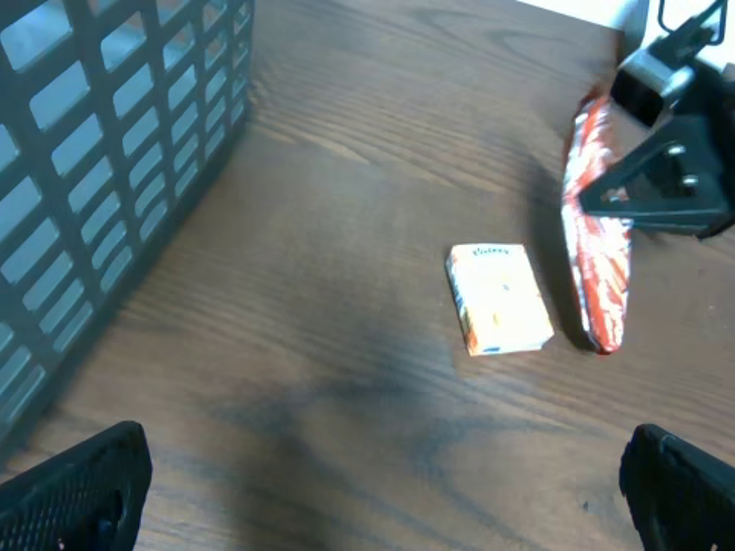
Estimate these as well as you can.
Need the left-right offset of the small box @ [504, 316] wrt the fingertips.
right: 7.7 centimeters
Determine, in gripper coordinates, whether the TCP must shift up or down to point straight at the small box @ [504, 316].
down
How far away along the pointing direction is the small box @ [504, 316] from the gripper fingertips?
20.5 centimeters
